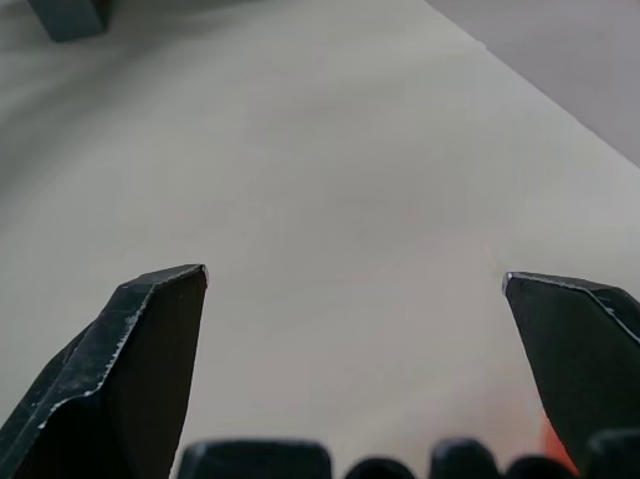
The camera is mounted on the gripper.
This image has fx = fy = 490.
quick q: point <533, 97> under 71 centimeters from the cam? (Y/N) Y
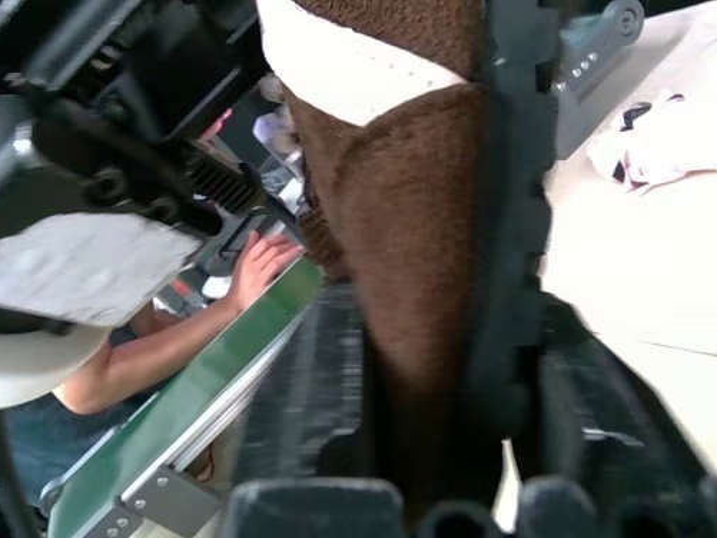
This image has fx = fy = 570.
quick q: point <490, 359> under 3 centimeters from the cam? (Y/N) N
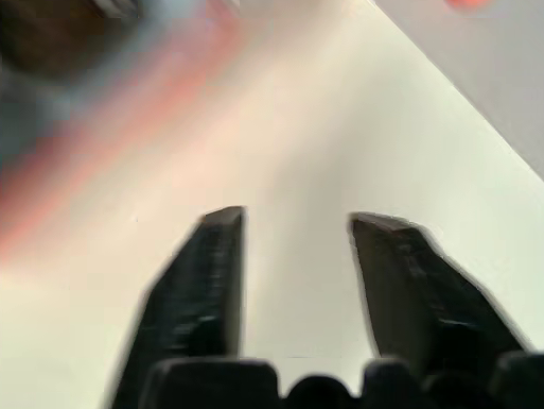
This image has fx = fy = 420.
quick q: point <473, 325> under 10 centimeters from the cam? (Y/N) Y
